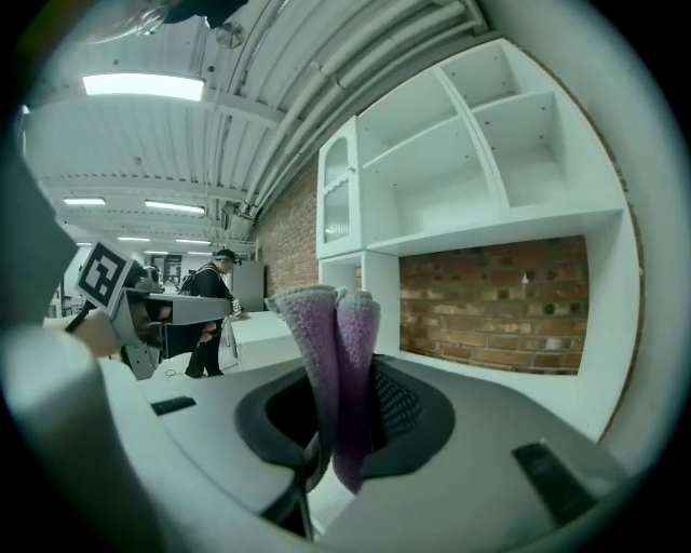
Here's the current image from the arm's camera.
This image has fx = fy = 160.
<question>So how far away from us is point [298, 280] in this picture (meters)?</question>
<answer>1.65m</answer>
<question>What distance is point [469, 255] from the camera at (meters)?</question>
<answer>0.55m</answer>
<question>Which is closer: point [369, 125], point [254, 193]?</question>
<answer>Point [369, 125]</answer>
